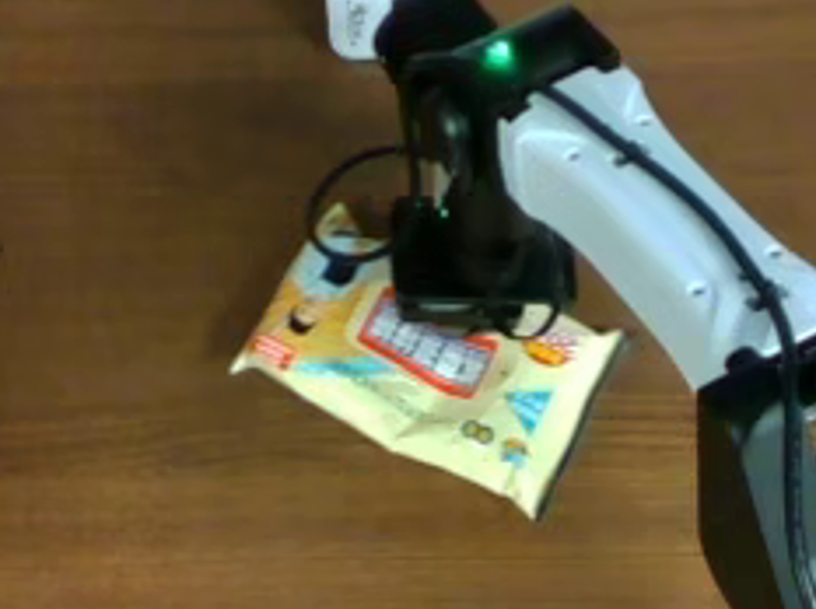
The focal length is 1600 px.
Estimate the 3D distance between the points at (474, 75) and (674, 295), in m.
0.153
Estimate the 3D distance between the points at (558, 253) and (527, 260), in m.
0.044
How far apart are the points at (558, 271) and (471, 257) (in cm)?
6.5
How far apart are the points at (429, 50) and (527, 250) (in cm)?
11.8
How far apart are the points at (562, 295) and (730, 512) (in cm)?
29.0
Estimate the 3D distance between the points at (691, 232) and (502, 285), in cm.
24.1
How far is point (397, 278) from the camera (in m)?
0.862
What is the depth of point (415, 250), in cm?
87.1
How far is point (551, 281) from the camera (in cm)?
87.3
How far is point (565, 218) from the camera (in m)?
0.687
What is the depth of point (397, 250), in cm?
87.0
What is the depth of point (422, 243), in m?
0.874
